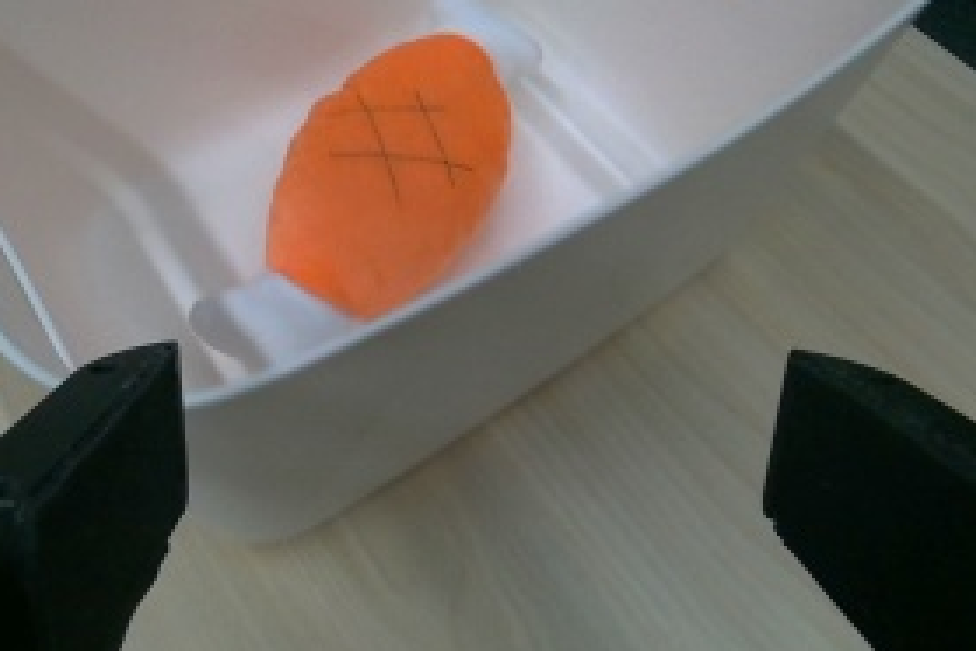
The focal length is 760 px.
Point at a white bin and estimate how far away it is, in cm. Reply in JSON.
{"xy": [96, 54], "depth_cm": 26.7}
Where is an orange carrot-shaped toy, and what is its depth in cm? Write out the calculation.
Pixel: (400, 148)
Endpoints: (292, 140), (464, 248)
Apparent size = √((464 - 292)² + (248 - 140)²) = 203 px
Real size ≈ 7.3 cm
Distance from the camera = focal length × real size / apparent size = 760 × 7.3 / 203 = 27.3 cm
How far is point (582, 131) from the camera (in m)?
0.337
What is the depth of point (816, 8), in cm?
24.3
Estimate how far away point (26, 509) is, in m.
0.062
